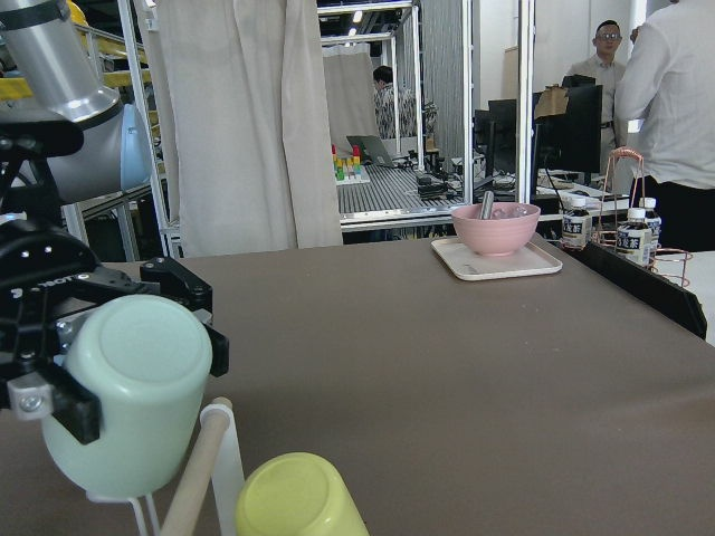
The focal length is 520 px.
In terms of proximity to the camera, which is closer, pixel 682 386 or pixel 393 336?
pixel 682 386

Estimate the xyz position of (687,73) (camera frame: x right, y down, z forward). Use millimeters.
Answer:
(1076, -633, 1683)

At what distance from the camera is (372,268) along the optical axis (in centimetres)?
116.4

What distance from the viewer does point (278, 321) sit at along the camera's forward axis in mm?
907

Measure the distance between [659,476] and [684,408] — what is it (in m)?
0.133

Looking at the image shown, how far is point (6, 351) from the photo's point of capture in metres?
0.264

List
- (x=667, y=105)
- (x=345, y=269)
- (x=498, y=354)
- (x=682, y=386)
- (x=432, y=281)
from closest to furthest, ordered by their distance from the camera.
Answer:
(x=682, y=386) < (x=498, y=354) < (x=432, y=281) < (x=345, y=269) < (x=667, y=105)

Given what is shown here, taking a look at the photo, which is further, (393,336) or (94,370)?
(393,336)

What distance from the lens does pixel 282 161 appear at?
1.913m

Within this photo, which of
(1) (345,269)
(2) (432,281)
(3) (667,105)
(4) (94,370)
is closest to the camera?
(4) (94,370)

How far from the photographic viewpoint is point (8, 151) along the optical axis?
0.319m

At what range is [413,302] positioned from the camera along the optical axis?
37.20 inches

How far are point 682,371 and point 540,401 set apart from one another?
0.195m

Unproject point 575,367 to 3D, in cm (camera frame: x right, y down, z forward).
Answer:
(28.1, 13.2, 67.0)

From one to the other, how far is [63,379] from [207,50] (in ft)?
5.915

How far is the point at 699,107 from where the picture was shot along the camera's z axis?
5.577 feet

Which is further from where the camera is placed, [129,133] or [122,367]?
[129,133]

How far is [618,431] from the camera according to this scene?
53.9 cm

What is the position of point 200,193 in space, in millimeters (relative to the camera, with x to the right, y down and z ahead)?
(-591, -271, 1929)

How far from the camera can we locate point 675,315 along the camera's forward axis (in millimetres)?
778

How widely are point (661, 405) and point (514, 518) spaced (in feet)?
0.829

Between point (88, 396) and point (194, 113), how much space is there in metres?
1.791

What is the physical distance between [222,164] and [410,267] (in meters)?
1.035
